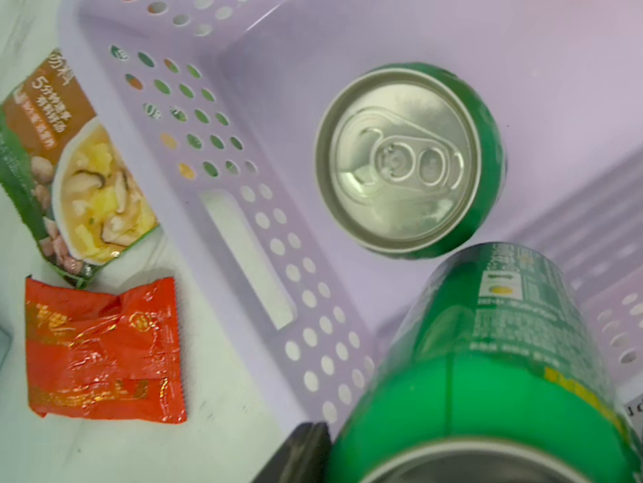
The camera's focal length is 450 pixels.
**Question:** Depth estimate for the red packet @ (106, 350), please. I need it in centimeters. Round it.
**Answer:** 32 cm.

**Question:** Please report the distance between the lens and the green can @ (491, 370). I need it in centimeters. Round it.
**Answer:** 7 cm.

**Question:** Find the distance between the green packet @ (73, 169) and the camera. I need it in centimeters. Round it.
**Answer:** 31 cm.

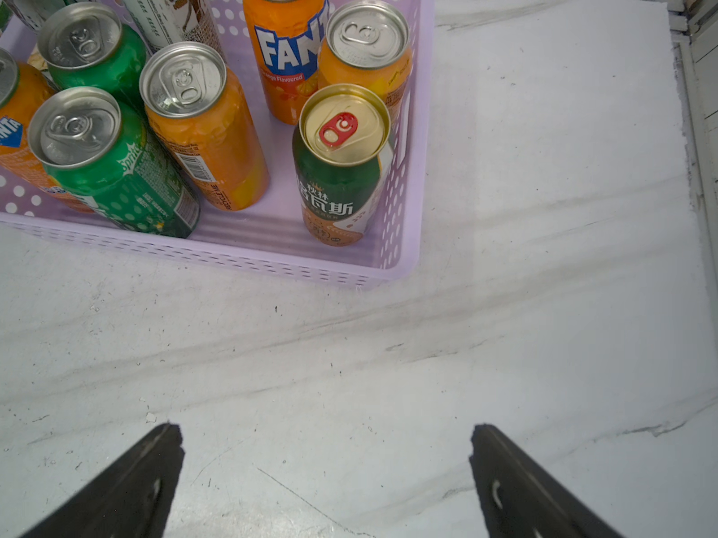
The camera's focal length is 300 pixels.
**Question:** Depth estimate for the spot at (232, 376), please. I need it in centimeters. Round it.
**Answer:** 24 cm.

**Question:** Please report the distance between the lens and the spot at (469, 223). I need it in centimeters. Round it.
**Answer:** 30 cm.

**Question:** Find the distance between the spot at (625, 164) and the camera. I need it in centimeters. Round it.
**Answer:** 34 cm.

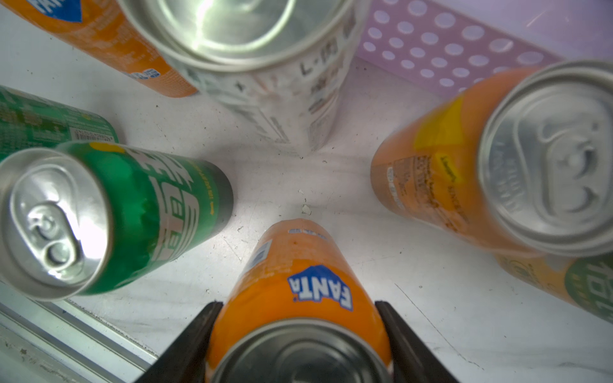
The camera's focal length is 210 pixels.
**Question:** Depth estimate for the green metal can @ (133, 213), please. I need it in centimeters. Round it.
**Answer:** 9 cm.

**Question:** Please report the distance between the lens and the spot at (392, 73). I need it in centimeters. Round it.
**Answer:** 18 cm.

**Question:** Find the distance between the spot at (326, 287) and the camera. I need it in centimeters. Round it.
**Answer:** 7 cm.

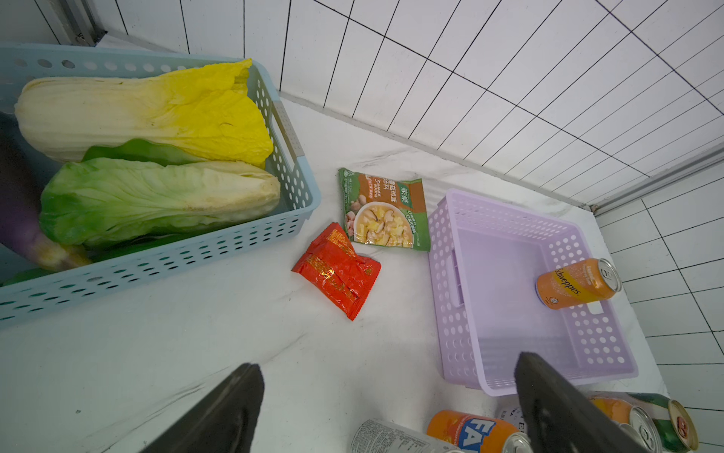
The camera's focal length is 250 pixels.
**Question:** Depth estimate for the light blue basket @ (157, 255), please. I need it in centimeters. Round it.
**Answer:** 22 cm.

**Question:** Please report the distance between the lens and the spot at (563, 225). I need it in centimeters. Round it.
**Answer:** 48 cm.

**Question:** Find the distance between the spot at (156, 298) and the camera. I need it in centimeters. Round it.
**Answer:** 25 cm.

